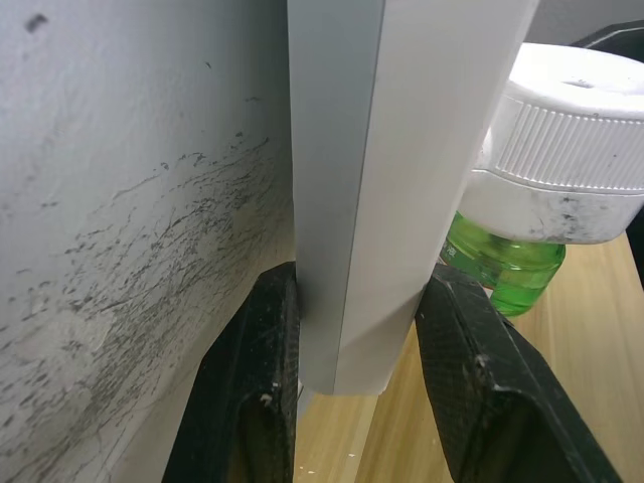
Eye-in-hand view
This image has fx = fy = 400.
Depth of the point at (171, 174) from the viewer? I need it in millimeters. 71
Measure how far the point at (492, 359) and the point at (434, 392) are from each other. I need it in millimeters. 18
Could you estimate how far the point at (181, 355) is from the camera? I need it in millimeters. 99
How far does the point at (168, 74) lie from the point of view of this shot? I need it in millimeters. 62
